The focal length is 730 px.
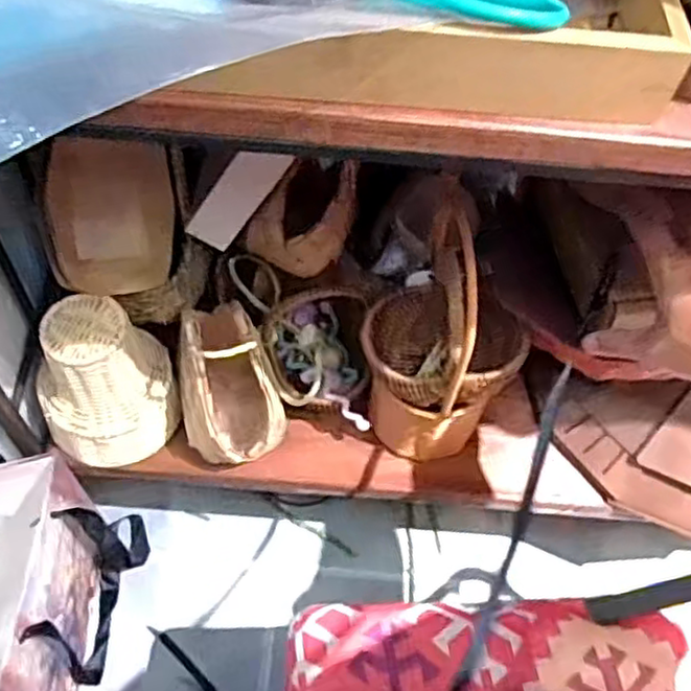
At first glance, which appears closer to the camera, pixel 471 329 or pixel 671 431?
pixel 471 329

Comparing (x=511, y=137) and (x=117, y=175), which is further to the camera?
(x=117, y=175)

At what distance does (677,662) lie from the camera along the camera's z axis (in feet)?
1.787

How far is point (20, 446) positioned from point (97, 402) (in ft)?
0.337

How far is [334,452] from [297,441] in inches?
1.68

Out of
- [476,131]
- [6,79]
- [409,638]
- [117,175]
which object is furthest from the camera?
[117,175]

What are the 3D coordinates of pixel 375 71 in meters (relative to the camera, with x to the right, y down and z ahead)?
(0.014, -0.132, 0.352)

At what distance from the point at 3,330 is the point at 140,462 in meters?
0.199

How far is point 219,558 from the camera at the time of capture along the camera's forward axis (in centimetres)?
94.8

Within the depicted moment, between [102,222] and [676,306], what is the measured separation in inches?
19.99

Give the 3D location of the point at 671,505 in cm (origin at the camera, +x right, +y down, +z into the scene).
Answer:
(34.5, 17.0, 78.4)

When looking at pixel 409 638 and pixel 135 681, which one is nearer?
pixel 409 638

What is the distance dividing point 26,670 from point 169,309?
1.241 ft

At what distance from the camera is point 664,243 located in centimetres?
52.8

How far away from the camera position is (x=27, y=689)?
68.4 cm

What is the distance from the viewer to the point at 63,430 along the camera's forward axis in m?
0.755

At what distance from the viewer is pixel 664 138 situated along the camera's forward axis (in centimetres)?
37.1

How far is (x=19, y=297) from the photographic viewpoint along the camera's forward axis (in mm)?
728

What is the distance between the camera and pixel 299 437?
2.686 ft

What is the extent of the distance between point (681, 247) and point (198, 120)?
0.352m

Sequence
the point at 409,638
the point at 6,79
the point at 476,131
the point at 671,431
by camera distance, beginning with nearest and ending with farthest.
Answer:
1. the point at 6,79
2. the point at 476,131
3. the point at 409,638
4. the point at 671,431

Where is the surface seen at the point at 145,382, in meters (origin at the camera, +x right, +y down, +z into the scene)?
(-0.206, 0.038, 0.744)

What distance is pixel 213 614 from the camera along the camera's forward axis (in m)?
0.907
